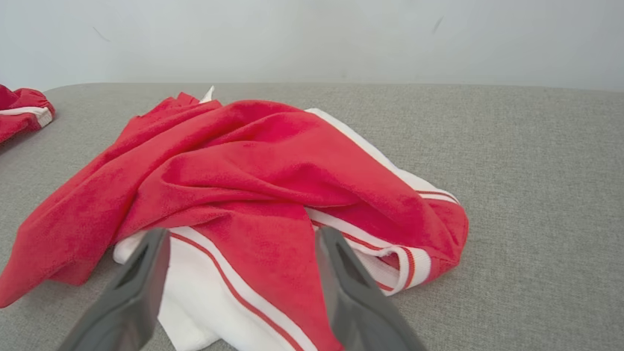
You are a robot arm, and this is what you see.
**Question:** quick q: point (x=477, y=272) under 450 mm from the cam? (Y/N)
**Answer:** Y

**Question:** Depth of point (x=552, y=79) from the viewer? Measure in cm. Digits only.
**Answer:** 48.6

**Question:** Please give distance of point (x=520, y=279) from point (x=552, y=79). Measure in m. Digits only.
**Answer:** 0.368

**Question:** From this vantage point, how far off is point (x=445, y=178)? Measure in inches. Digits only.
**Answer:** 10.7

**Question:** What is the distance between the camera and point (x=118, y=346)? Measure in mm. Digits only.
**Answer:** 63

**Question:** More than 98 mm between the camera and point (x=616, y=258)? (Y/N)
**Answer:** Y

